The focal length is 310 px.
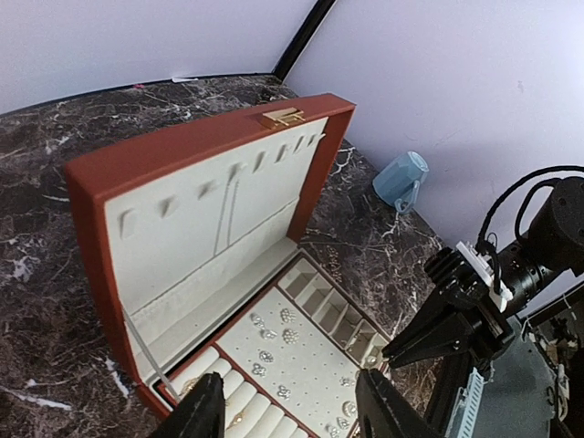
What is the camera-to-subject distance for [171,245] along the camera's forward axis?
6.90 inches

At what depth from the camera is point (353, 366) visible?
0.287 meters

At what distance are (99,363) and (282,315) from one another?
178mm

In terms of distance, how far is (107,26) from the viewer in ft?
1.188

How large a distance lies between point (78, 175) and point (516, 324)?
0.949 meters

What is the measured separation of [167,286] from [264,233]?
118 millimetres

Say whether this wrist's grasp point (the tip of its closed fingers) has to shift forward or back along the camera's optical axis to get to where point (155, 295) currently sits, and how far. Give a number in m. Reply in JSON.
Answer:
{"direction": "forward", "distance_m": 0.094}

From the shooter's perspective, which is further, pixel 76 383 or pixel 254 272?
pixel 254 272

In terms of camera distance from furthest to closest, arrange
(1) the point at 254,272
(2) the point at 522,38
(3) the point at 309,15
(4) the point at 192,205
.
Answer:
1. (3) the point at 309,15
2. (2) the point at 522,38
3. (1) the point at 254,272
4. (4) the point at 192,205

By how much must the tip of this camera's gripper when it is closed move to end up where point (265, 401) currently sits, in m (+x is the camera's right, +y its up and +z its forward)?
(-0.018, -0.094, 0.133)

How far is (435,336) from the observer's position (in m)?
0.224

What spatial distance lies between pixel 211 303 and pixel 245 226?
74mm

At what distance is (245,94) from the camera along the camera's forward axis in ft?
2.102

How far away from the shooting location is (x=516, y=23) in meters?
0.456

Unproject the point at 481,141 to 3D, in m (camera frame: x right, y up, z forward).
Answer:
(0.460, 0.183, 0.616)

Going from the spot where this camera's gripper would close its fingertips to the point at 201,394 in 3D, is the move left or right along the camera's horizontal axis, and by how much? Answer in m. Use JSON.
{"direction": "left", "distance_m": 0.025}

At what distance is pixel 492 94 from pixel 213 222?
69.0 centimetres

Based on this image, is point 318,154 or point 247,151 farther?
point 318,154

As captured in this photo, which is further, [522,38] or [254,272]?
[522,38]

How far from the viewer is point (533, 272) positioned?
21.2 centimetres

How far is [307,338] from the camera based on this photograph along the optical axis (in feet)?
0.933

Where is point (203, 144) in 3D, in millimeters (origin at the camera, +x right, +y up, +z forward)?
(-36, 34, 134)

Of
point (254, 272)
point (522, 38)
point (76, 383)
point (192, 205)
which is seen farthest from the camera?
point (522, 38)

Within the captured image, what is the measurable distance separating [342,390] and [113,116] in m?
0.472

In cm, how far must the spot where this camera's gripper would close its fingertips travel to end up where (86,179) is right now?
9.8

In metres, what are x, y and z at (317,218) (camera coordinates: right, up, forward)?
(0.053, 0.003, 0.500)

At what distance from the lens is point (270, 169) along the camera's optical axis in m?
0.230
